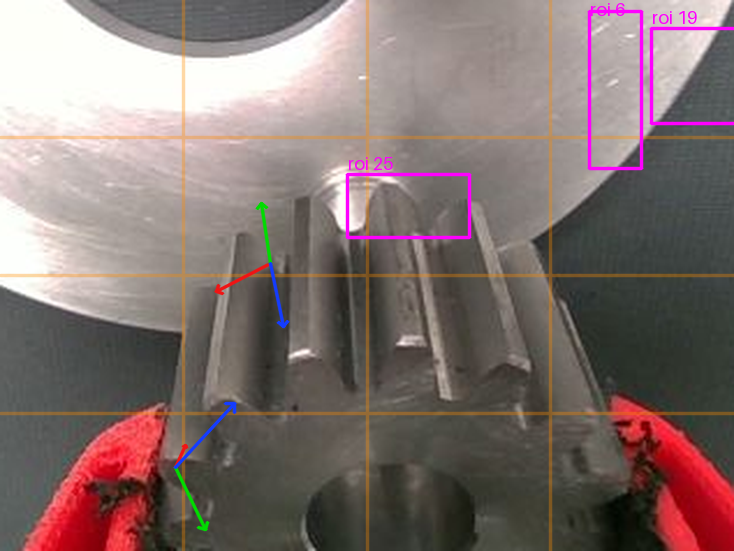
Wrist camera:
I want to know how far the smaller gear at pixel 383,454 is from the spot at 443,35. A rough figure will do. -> Measured in 3D, the distance from the smaller gear at pixel 383,454 to the spot at 443,35 is 0.06 m.
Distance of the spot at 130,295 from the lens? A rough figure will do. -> The camera depth at the spot at 130,295 is 0.13 m.
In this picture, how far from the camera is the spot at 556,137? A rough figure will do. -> From where the picture was taken, the spot at 556,137 is about 0.12 m away.
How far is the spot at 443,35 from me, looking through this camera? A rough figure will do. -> The spot at 443,35 appears at a camera distance of 0.11 m.
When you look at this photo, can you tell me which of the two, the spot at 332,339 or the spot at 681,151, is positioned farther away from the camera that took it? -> Between the spot at 332,339 and the spot at 681,151, the more distant from the lens is the spot at 681,151.
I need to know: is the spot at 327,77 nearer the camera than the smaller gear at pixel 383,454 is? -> no
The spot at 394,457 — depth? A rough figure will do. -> The range from the camera to the spot at 394,457 is 0.08 m.
